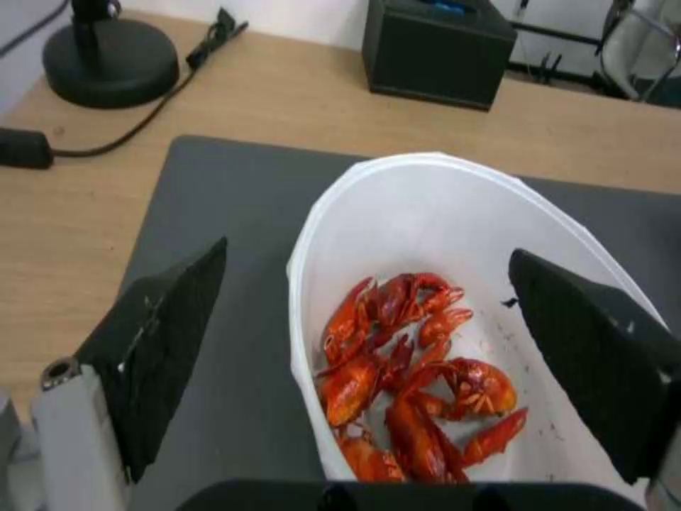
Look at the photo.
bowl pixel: column 440, row 213
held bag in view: No
